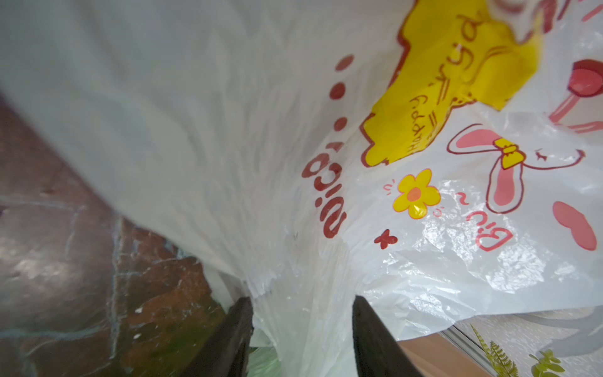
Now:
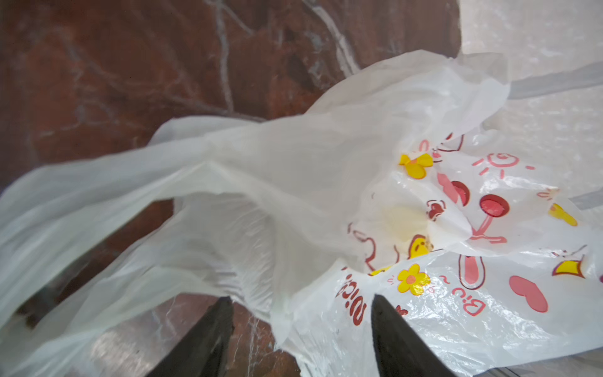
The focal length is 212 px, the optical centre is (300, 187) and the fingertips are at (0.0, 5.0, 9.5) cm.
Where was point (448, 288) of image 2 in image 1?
[462, 211]
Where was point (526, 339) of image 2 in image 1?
[549, 283]
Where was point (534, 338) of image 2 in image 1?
[562, 282]
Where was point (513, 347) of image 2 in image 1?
[525, 292]
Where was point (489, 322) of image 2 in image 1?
[506, 259]
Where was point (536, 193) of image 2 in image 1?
out of view
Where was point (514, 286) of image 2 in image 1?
[558, 214]
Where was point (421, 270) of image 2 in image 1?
[432, 183]
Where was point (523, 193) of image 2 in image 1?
out of view
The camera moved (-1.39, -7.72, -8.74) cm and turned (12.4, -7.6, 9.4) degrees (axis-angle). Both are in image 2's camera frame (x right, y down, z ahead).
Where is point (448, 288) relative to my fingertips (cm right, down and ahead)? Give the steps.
In image 1: (462, 211)
Lens distortion: small
With the camera's turn undone = (462, 211) rotated by (-12.4, 7.6, -9.4) degrees = (526, 231)
Shift in x = 526 - 448 = 78 px
Pixels from centre = 526 - 300 = 226 px
Depth = (focal length × move right - pixels from centre × move ahead) / shift = (212 × (-1.39) - 226 × (-8.74)) / 78 = (-294.68 - (-1975.24)) / 78 = 1680.56 / 78 = 21.5 cm
Right of the camera ≈ 15.1 cm
Down from the camera ≈ 9.6 cm
Offset = (right, down, depth) - fingertips = (15.1, 9.6, 21.5) - (0.0, 5.0, 9.5) = (15.1, 4.6, 12.0) cm
Is that point where the fingertips would close? no
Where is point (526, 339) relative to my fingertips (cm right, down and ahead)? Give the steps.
In image 1: (549, 283)
Lens distortion: small
With the camera's turn undone = (549, 283) rotated by (-12.4, 7.6, -9.4) degrees = (694, 312)
Shift in x = 694 - 526 = 168 px
Pixels from centre = 694 - 300 = 394 px
Depth = (focal length × move right - pixels from centre × move ahead) / shift = (212 × (-1.39) - 394 × (-8.74)) / 168 = (-294.68 - (-3443.56)) / 168 = 3148.88 / 168 = 18.7 cm
Right of the camera ≈ 20.1 cm
Down from the camera ≈ 12.7 cm
Offset = (right, down, depth) - fingertips = (20.1, 12.7, 18.7) - (0.0, 5.0, 9.5) = (20.1, 7.7, 9.2) cm
Is that point where the fingertips would close? no
